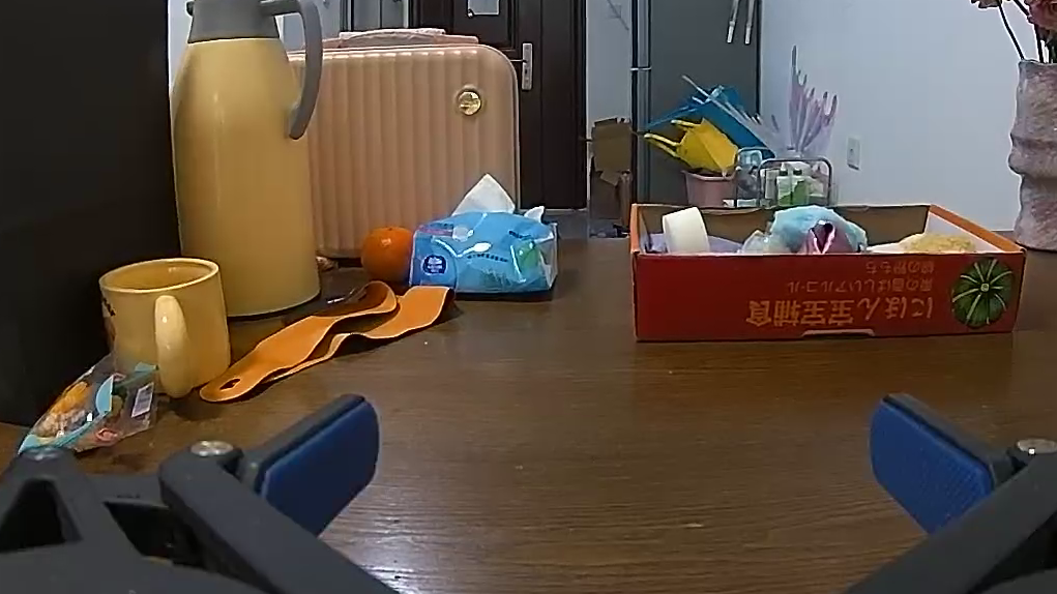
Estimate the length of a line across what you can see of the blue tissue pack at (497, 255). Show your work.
True size ≈ 13.3 cm
Endpoints: (412, 255), (555, 255)
Size in pixels = 555 - 412 = 143 px
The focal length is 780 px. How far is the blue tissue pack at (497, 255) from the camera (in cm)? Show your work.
Distance from the camera = focal length × true size / size in pixels = 780 × 13.3 / 143 = 72.5 cm
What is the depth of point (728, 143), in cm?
296.2
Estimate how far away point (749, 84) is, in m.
3.392
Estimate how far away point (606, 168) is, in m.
4.644
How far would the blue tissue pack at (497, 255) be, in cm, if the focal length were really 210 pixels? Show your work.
Distance from the camera = focal length × true size / size in pixels = 210 × 13.3 / 143 = 19.5 cm
